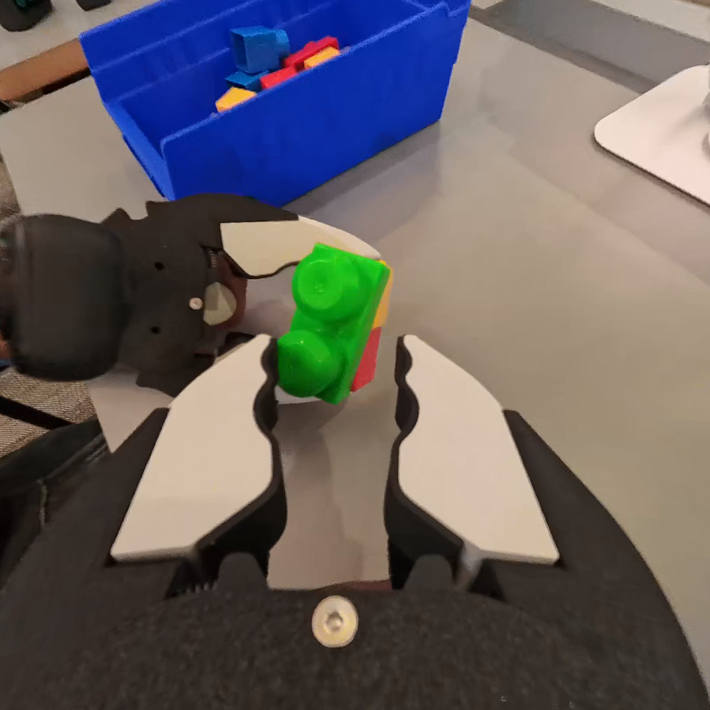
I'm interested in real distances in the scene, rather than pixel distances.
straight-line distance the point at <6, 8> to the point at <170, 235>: 0.662 metres.
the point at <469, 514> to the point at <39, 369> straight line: 0.109 metres.
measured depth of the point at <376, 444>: 0.241 metres.
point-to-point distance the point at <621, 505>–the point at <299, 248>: 0.232 metres.
